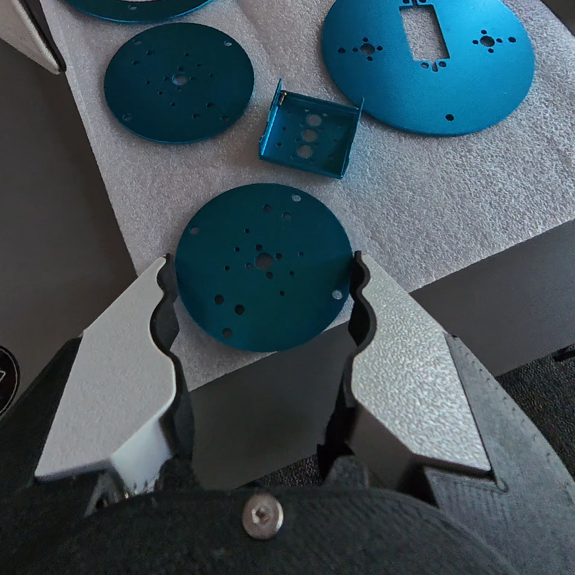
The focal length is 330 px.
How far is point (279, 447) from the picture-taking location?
13.8 centimetres

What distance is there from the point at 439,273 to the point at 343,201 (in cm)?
5.6

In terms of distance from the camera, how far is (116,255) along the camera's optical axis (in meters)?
0.153

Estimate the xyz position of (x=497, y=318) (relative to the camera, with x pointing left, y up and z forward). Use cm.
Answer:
(-9.5, -1.4, 15.9)

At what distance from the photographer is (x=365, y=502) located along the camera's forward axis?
0.174ft

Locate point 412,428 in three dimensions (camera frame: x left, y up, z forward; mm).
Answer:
(-25, -28, 68)

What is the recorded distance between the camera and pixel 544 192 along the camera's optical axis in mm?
175

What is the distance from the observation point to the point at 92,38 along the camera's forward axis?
181 mm

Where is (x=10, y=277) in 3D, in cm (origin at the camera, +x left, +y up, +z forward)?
(12.7, 0.5, 14.7)

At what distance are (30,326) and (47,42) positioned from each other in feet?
0.362

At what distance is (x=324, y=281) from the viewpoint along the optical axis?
149mm

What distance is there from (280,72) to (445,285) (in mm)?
143

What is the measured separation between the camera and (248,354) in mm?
143

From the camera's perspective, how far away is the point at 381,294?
4.19 inches

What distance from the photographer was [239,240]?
15.2 cm
